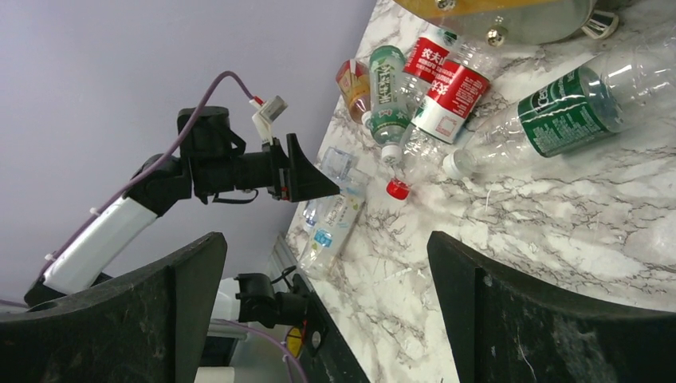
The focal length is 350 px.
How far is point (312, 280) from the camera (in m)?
0.725
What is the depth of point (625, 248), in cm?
27.5
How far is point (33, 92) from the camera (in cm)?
66.4
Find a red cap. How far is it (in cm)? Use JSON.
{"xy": [398, 189], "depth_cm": 49.0}
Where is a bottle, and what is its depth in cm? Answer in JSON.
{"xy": [615, 92], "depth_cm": 25.9}
